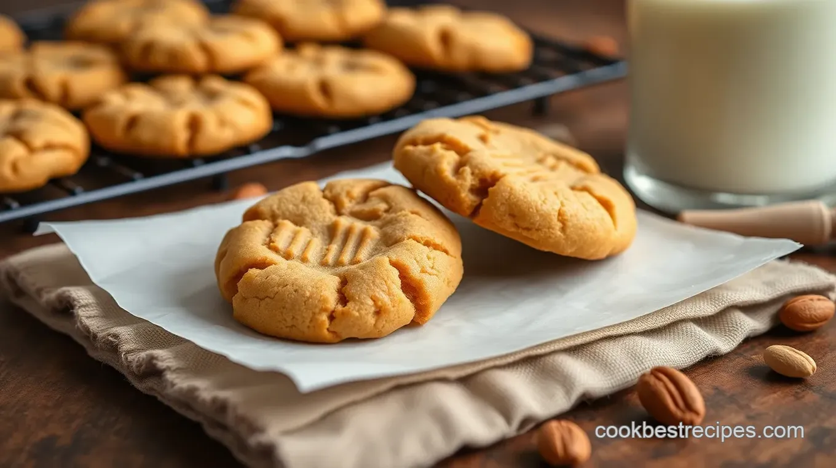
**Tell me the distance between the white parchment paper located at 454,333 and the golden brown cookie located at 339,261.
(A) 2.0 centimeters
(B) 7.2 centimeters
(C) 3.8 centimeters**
C

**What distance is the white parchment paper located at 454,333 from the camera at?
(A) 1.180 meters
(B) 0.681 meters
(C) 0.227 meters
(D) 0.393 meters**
D

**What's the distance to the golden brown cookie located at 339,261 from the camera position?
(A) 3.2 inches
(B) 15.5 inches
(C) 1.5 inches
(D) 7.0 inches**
B

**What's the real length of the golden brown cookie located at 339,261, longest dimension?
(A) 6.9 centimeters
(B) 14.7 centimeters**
A

